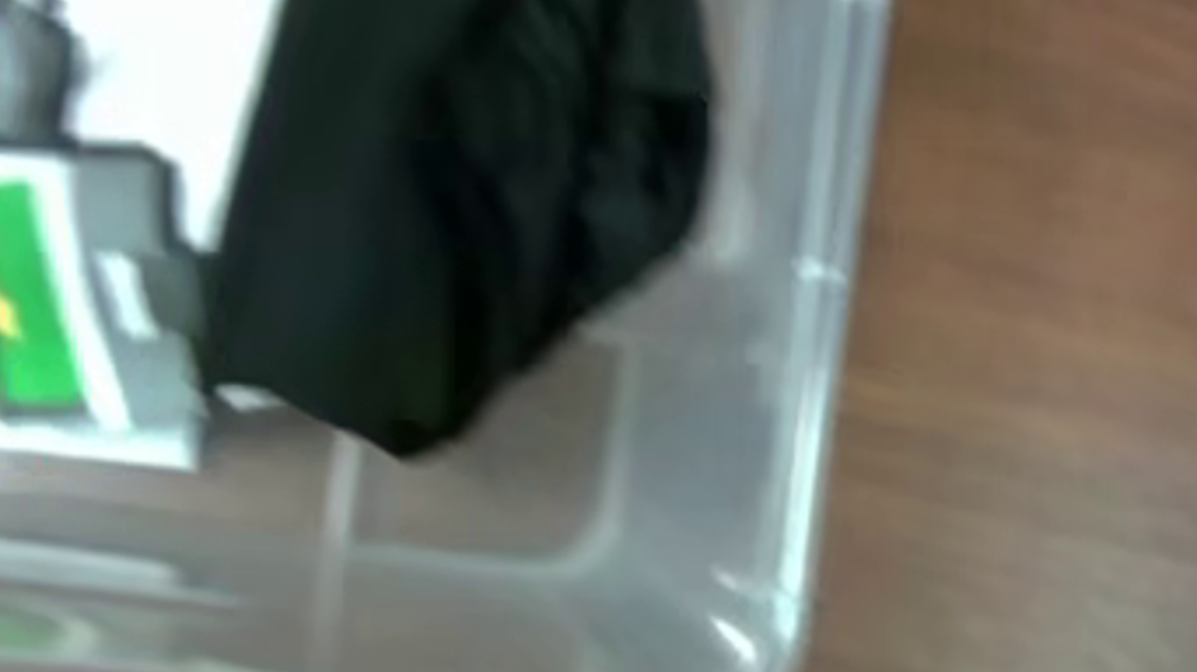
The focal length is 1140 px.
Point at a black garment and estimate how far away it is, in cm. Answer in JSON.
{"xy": [474, 169], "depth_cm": 19.9}
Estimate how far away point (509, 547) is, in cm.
32.0
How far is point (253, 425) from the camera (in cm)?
30.7
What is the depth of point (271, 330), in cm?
19.2
